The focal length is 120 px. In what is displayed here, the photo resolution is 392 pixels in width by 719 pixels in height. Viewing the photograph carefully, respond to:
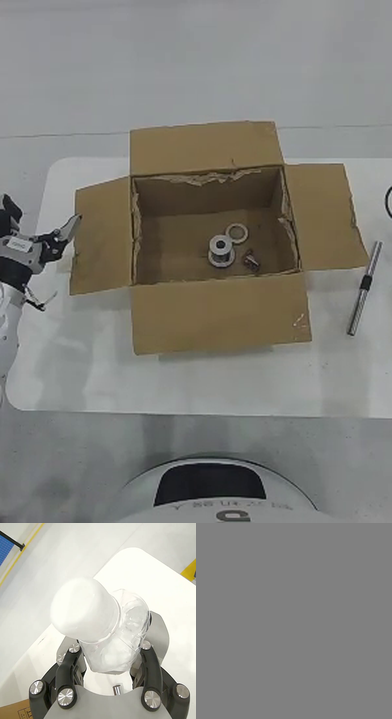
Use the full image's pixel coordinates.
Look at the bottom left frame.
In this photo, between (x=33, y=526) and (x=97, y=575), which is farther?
(x=33, y=526)

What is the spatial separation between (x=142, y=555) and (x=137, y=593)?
0.301 ft

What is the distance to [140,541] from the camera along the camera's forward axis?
0.995 metres

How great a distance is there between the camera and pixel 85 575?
1264 mm

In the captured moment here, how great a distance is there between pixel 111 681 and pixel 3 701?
408 millimetres

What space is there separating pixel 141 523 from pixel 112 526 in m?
0.335

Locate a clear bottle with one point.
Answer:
(132,619)

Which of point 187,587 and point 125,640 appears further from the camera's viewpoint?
point 187,587

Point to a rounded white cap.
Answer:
(85, 607)

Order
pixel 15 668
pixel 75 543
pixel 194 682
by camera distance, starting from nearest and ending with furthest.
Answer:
1. pixel 194 682
2. pixel 15 668
3. pixel 75 543

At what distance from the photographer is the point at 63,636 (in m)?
0.319

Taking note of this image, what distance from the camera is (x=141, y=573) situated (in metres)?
0.240

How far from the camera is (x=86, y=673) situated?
0.862ft

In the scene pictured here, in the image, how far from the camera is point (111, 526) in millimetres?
1209

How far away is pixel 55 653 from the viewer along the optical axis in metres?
0.322

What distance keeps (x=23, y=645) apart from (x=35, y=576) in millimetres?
954

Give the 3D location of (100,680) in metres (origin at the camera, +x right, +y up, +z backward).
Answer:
(0.003, -0.121, -0.242)

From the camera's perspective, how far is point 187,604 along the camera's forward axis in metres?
0.183

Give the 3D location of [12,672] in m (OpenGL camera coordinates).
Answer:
(-0.275, -0.165, -0.407)
